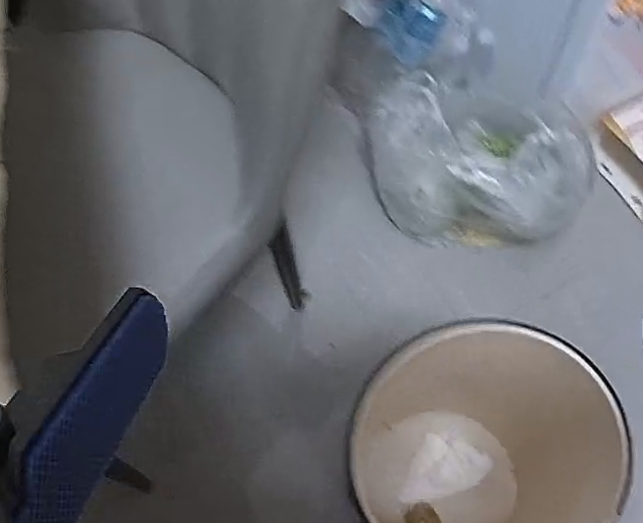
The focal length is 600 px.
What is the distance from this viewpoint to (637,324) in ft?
3.183

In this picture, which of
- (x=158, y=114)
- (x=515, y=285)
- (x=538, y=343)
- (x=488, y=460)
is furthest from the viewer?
(x=515, y=285)

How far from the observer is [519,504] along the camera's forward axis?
0.647 m

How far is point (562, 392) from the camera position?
0.548 metres

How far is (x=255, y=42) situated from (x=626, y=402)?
82.5 centimetres

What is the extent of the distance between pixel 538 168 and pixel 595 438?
1.518 feet

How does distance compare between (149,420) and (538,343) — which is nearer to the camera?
(538,343)

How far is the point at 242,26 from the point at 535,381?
441mm

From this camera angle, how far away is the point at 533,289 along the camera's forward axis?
1002 millimetres

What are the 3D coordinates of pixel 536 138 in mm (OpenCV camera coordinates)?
(318, -175, 838)

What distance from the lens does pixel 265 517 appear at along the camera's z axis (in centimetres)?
82.5

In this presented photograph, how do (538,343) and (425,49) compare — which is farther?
(425,49)

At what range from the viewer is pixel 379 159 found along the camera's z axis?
966 mm

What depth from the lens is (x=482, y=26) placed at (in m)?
1.044

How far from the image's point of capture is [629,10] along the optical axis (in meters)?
0.779

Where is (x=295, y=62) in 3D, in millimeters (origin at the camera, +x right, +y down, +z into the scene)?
(-20, -140, 412)

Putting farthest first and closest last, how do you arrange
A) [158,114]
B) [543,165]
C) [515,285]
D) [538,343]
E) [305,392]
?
[515,285] → [305,392] → [543,165] → [158,114] → [538,343]

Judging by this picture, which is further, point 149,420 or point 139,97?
point 149,420

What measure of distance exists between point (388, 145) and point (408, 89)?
9.4 centimetres

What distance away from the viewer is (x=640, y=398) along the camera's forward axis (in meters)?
0.906

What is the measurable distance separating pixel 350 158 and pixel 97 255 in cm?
68.2

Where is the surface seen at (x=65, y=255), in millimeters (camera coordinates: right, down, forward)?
(-232, 4, 513)

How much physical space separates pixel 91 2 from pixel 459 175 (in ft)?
1.909
